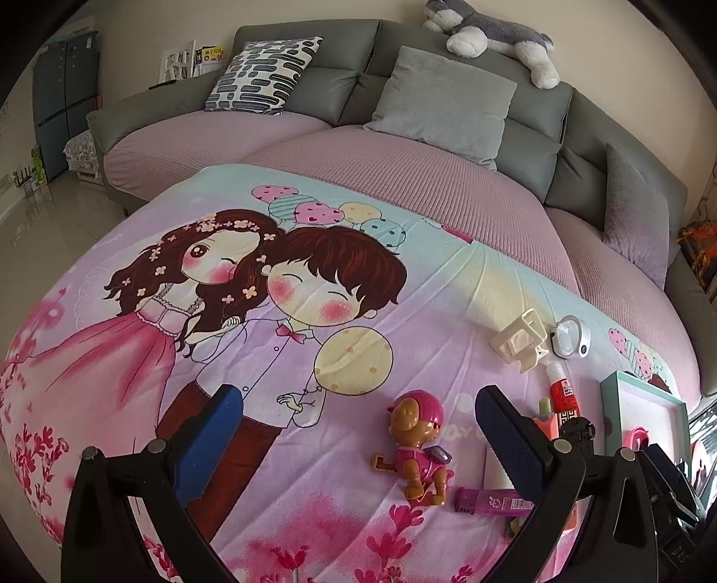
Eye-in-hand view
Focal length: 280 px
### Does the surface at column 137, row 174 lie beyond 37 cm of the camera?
Yes

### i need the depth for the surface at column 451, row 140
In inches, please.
25.1 in or so.

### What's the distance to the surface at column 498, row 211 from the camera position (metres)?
It's roughly 0.474 m from the lens.

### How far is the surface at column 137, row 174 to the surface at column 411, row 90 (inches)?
My estimate is 33.7 in.

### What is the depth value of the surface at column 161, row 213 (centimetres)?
Depth: 29.2 cm.

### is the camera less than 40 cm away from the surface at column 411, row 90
No

